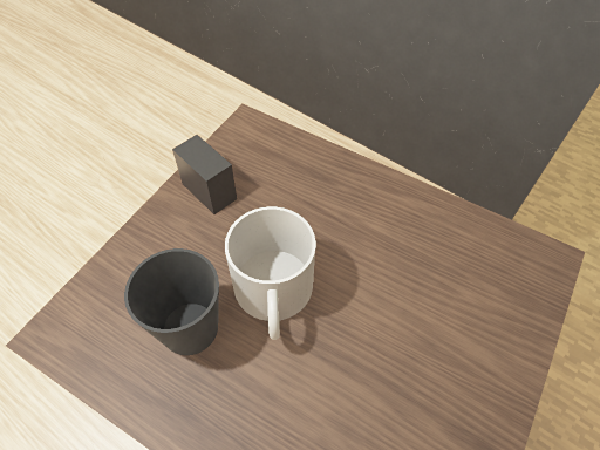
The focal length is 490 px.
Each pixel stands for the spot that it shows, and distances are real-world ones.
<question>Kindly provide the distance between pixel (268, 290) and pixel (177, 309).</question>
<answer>About 12 centimeters.</answer>
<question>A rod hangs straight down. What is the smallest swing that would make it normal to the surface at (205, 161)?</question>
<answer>About 0°.</answer>
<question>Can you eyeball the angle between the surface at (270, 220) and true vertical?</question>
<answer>About 0°.</answer>
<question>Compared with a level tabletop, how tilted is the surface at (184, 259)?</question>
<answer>About 82°.</answer>
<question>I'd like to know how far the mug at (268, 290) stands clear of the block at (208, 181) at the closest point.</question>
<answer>About 8 centimeters.</answer>
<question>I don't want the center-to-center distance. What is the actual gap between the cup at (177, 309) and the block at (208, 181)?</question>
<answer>About 11 centimeters.</answer>
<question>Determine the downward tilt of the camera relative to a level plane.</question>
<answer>About 56°.</answer>
